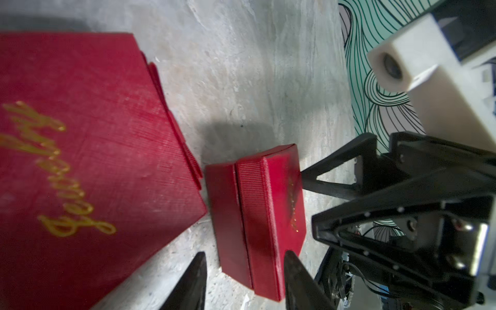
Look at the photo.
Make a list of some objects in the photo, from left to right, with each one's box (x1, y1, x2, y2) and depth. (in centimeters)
- red jewelry box: [0, 33, 206, 309], 6.3 cm
- red jewelry box: [205, 144, 306, 301], 10.8 cm

